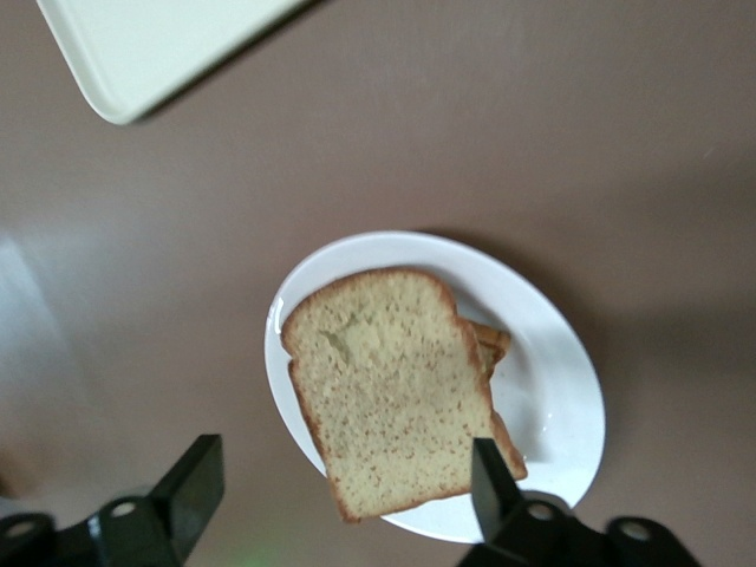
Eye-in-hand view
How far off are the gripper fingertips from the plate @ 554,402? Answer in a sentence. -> Measured at the fingertips, my distance to the plate @ 554,402 is 5.7 inches.
